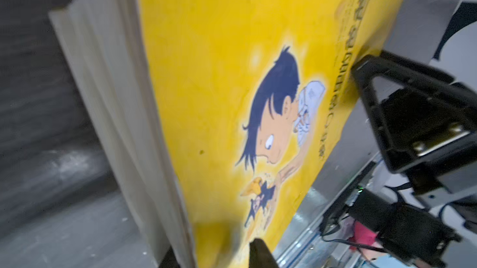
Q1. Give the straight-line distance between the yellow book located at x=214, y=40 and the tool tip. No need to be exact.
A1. 8 cm.

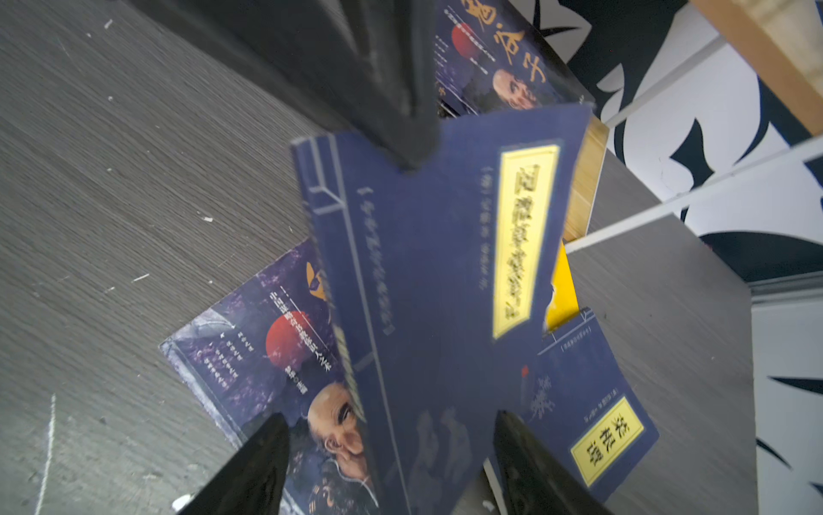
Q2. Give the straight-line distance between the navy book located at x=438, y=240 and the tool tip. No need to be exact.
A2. 6 cm.

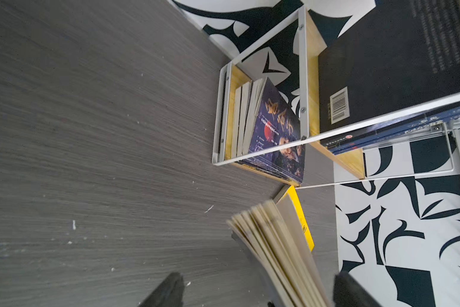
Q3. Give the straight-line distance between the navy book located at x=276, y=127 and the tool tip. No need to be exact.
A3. 36 cm.

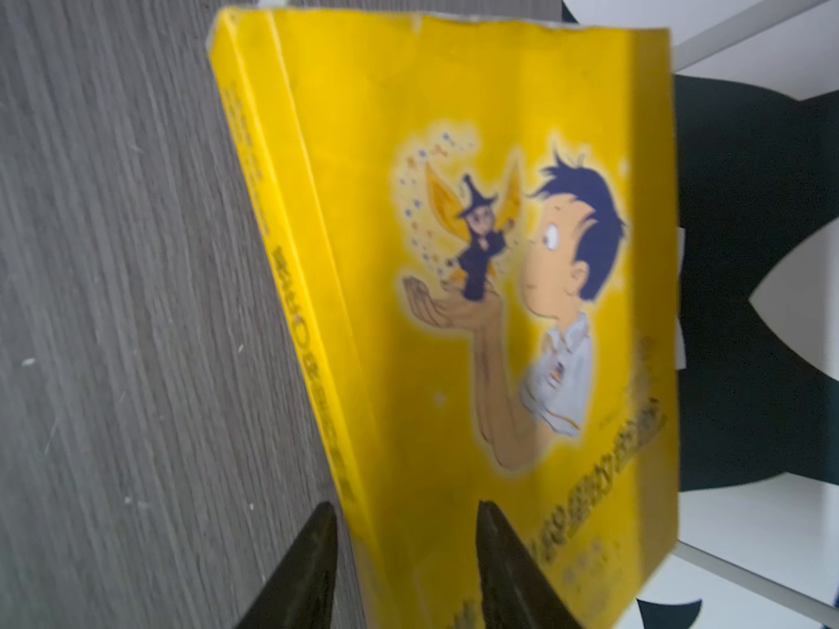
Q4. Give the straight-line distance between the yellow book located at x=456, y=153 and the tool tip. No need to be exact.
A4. 9 cm.

